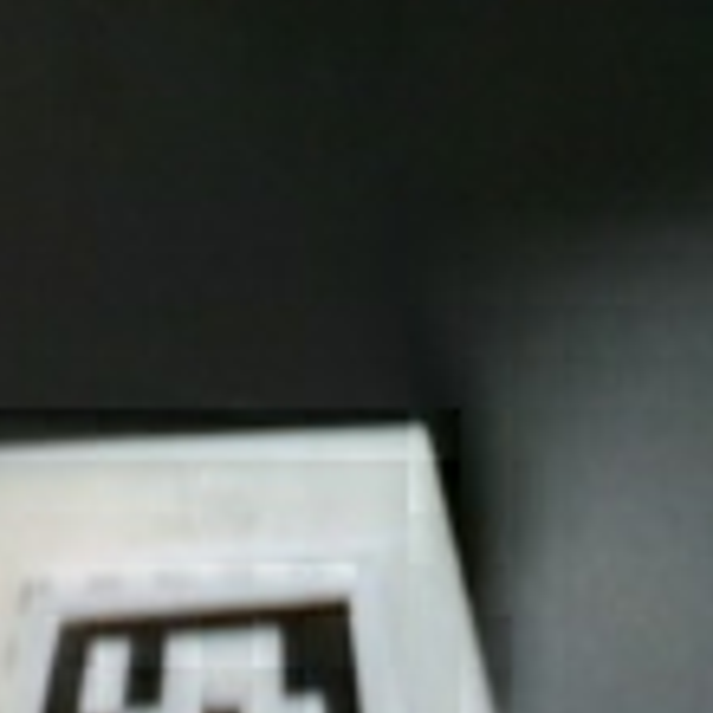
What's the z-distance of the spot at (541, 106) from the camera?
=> 8.2 cm.
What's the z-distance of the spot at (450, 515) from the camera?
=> 8.9 cm.
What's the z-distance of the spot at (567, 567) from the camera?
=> 9.1 cm.
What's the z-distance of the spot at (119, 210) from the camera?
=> 8.0 cm.
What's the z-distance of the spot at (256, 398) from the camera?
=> 8.5 cm.
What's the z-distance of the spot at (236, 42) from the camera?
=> 7.8 cm.
